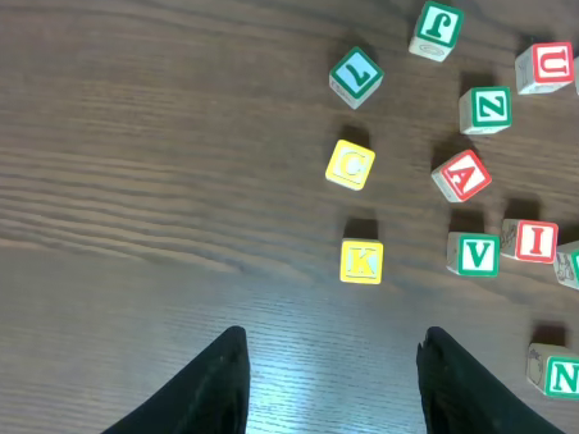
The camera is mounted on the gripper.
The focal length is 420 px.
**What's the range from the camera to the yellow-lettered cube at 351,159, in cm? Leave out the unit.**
30.7

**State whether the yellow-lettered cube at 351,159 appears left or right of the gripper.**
right

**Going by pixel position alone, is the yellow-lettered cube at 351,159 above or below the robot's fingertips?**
above

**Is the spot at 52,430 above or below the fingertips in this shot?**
below

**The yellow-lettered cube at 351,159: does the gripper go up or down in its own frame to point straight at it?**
down

